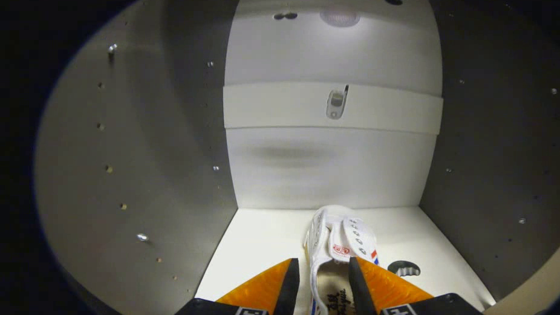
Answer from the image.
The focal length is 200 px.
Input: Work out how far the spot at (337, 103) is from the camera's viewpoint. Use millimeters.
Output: 257
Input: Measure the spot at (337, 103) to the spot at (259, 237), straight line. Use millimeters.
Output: 242
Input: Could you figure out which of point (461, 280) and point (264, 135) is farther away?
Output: point (264, 135)
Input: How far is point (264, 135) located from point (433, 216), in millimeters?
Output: 313
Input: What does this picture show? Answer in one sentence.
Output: A gripper with orange and black fingers reaches toward a white shoe inside a pale compartment with dark grey side walls.
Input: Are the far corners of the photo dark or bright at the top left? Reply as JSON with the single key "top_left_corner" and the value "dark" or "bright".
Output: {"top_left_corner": "dark"}
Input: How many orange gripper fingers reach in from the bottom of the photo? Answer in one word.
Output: Two
